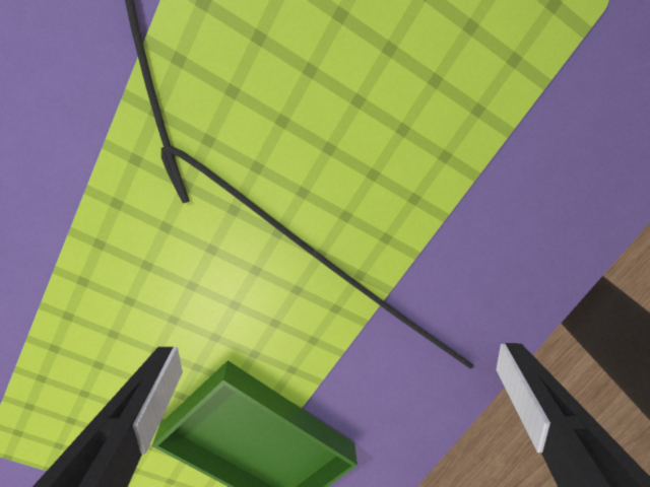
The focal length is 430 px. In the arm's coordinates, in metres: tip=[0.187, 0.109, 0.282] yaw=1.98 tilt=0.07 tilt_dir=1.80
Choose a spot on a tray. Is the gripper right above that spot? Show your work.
Tray: pixel (253, 436)
Spot straight below the gripper: (312, 149)
Error right in the image ≈ -0.073 m
Error up in the image ≈ -0.294 m
Image right, in the arm's axes = (cos(yaw), sin(yaw)) = (cos(1.98), sin(1.98)) = (-0.398, 0.917)
Image up, in the arm's axes = (-sin(yaw), cos(yaw)) = (-0.917, -0.398)
Move = error right × image right + error up × image up = -0.073 × (-0.398, 0.917) + (-0.294) × (-0.917, -0.398) = (0.299, 0.050) m
New position = tip + move = (0.187, 0.109) + (0.299, 0.050) = (0.486, 0.159) m
Distance to move = √(0.299² + 0.050²) = 0.303 m
Lined up (within 0.02 m)? 0.303 ≥ 0.02, so no
